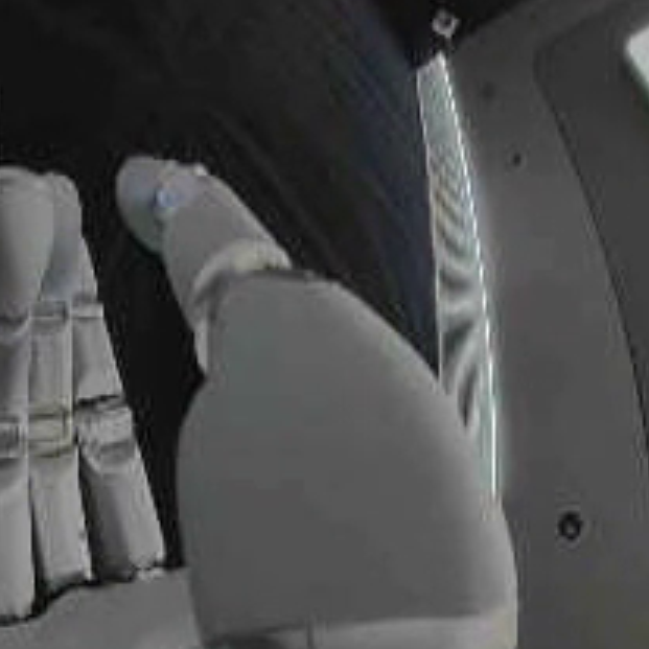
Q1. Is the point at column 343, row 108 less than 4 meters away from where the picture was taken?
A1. yes

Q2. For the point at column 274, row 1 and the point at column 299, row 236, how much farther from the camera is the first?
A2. 0.21 meters

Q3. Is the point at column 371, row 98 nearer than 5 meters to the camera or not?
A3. yes

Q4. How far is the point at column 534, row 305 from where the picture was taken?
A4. 1.77 meters

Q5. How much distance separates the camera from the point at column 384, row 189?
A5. 1.84 meters

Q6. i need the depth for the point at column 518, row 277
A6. 1.88 meters

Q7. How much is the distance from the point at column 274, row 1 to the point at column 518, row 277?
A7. 1.35 meters

